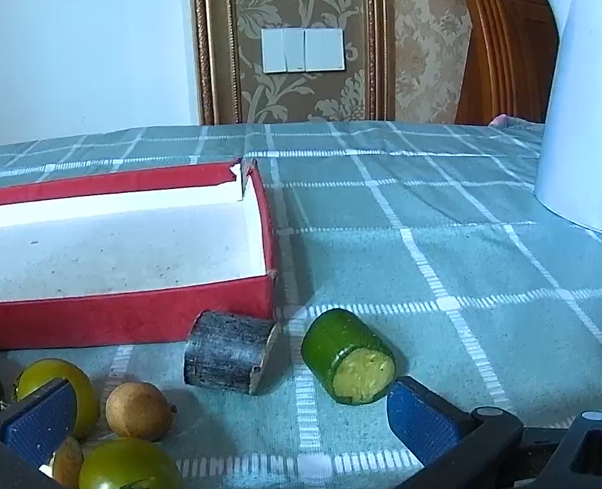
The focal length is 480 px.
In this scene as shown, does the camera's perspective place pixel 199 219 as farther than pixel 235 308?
Yes

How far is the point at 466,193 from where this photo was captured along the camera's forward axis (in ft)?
1.447

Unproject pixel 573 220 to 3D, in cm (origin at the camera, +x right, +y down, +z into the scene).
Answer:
(24.8, -2.4, 38.6)

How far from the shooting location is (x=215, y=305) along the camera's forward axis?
8.85 inches

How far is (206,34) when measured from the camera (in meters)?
0.816

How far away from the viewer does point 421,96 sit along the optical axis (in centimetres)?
110.3

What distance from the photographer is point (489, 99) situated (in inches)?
39.76

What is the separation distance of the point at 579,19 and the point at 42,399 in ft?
1.497

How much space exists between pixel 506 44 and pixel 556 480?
3.772 ft

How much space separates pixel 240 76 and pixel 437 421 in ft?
2.854

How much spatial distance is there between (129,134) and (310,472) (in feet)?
1.946

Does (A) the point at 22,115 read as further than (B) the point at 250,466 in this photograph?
Yes

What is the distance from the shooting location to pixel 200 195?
1.271 feet

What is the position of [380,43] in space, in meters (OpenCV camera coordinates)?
(0.179, -0.427, 0.961)

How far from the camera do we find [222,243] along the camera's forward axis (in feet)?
1.086

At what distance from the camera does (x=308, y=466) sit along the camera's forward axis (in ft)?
0.555

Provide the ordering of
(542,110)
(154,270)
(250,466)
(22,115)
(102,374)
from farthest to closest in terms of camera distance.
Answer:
(542,110)
(22,115)
(154,270)
(102,374)
(250,466)

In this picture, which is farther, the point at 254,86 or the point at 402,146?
the point at 254,86

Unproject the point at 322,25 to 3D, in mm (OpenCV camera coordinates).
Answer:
(53, -438, 899)

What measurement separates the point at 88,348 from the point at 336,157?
1.189 feet

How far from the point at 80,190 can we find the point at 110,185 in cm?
2.6

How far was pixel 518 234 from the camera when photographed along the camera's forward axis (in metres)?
0.360

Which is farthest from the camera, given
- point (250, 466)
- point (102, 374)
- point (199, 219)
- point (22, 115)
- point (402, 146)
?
point (22, 115)
